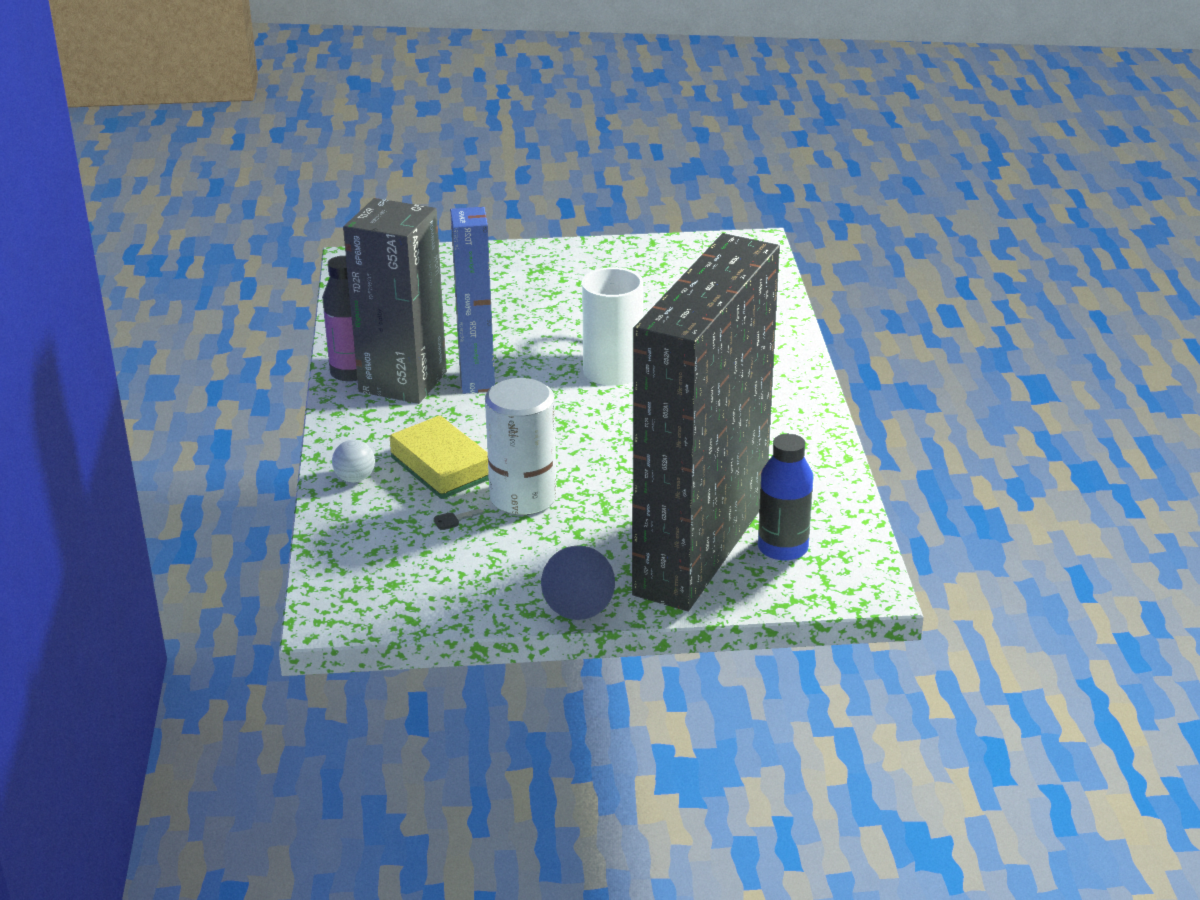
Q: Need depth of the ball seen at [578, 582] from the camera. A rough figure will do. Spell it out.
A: five feet
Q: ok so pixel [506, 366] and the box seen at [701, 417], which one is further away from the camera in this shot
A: pixel [506, 366]
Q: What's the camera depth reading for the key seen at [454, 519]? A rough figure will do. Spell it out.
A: six feet
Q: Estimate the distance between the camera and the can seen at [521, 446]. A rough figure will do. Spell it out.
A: six feet
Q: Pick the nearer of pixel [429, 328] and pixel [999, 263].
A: pixel [429, 328]
